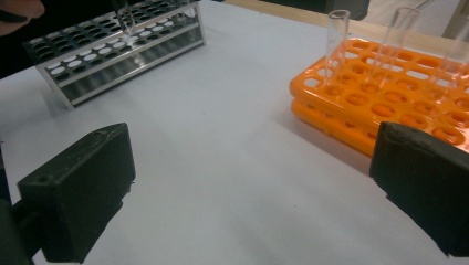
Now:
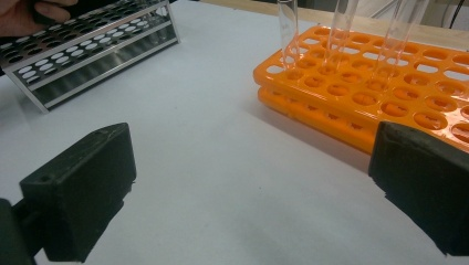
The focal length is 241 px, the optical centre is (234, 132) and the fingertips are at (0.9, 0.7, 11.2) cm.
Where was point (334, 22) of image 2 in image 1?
[385, 38]
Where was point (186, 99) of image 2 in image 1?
[213, 106]
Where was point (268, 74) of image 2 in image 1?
[305, 87]
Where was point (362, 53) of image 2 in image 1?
[405, 71]
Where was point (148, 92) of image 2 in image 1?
[174, 95]
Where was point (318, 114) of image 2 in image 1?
[356, 132]
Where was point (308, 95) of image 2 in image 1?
[345, 111]
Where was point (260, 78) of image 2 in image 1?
[296, 90]
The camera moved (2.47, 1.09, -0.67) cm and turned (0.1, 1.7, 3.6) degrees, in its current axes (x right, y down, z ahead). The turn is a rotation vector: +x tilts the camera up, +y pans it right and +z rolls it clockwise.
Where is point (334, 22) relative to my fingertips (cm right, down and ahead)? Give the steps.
Same point in image 1: (385, 38)
Lens distortion: small
Corrected for the turn = (385, 38) rotated by (-0.1, -1.7, -3.6) degrees = (369, 31)
Shift in x = 369 - 334 = 35 px
Pixels from centre = 369 - 234 = 135 px
Depth = (focal length × move right - pixels from centre × move ahead) / shift = (241 × 2.47 - 135 × (-0.67)) / 35 = (595.27 - (-90.45)) / 35 = 685.72 / 35 = 19.6 cm
Right of the camera = (x - centre x) × depth / focal length = (334 - 234) × 19.6 / 241 = 8.1 cm
Down from the camera = (y - centre y) × depth / focal length = (22 - 132) × 19.6 / 241 = -8.9 cm
From the fingertips = (right, down, depth) - fingertips = (8.1, -8.9, 19.6) - (0.9, 0.7, 11.2) = (7.2, -9.6, 8.4) cm
Would closing now pinch that exact spot? no
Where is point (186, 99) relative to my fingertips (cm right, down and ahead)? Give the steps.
Same point in image 1: (213, 106)
Lens distortion: small
Corrected for the turn = (213, 106) rotated by (-0.1, -1.7, -3.6) degrees = (204, 108)
Shift in x = 204 - 186 = 18 px
Pixels from centre = 204 - 234 = -30 px
Depth = (focal length × move right - pixels from centre × move ahead) / shift = (241 × 2.47 - (-30) × (-0.67)) / 18 = (595.27 - 20.1) / 18 = 575.17 / 18 = 32.0 cm
Right of the camera = (x - centre x) × depth / focal length = (186 - 234) × 32.0 / 241 = -6.4 cm
Down from the camera = (y - centre y) × depth / focal length = (99 - 132) × 32.0 / 241 = -4.4 cm
From the fingertips = (right, down, depth) - fingertips = (-6.4, -4.4, 32.0) - (0.9, 0.7, 11.2) = (-7.3, -5.1, 20.8) cm
Would closing now pinch that exact spot? no
